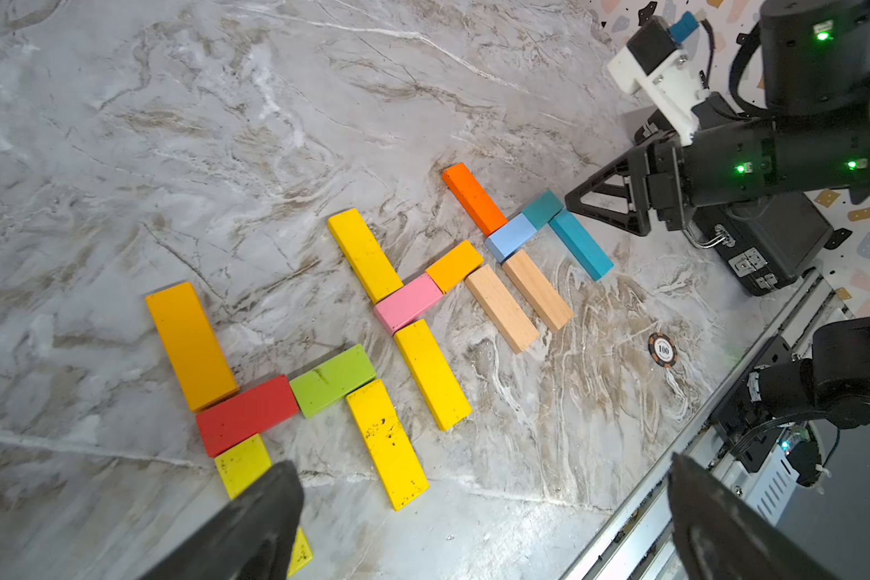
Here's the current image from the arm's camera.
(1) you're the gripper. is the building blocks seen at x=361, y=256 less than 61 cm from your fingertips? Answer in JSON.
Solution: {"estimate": true}
